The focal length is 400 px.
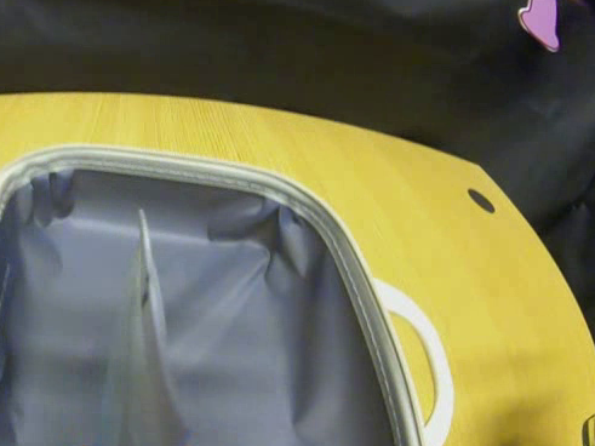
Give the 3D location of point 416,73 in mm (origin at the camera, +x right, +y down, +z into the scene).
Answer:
(202, -254, 533)

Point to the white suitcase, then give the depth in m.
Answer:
(215, 169), 0.251 m

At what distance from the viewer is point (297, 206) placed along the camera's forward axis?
10.36 inches

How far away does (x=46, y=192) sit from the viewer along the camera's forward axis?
21.5cm

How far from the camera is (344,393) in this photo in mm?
186

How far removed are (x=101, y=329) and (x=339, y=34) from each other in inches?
19.03

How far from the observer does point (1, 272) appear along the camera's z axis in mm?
152

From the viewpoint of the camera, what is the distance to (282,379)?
21.7 centimetres

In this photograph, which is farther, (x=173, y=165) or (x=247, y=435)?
(x=173, y=165)

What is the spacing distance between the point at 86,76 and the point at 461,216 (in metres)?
0.523

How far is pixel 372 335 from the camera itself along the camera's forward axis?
18.9 centimetres

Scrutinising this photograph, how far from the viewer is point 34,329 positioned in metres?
0.171

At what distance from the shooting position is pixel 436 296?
33.8cm

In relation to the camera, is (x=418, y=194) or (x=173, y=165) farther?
(x=418, y=194)

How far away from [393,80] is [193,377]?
0.526m

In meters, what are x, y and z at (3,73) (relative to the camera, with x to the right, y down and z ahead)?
(-0.336, -0.244, 0.359)

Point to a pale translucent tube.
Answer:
[138,372]

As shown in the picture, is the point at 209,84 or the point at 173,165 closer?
the point at 173,165

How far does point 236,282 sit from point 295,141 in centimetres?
28.4
